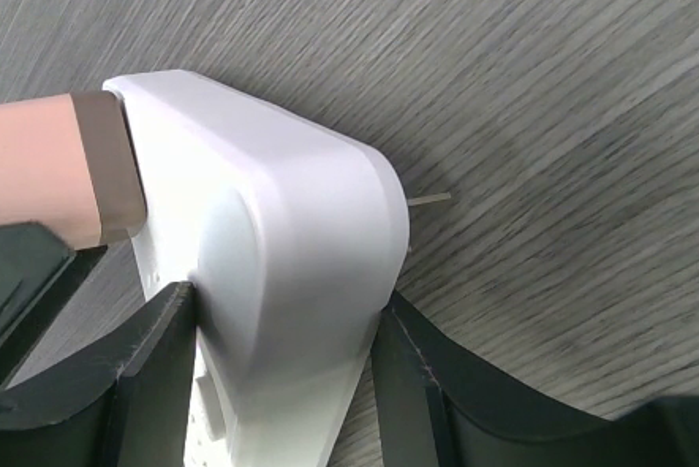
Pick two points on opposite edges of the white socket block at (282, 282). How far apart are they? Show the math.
True size ≈ 10.2 cm
Edge pixels: (239, 92), (325, 466)
Apparent size = √((325 - 239)² + (466 - 92)²) = 384 px
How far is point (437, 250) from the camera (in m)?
0.165
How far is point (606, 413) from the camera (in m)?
0.139
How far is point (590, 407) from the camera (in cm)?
14.2
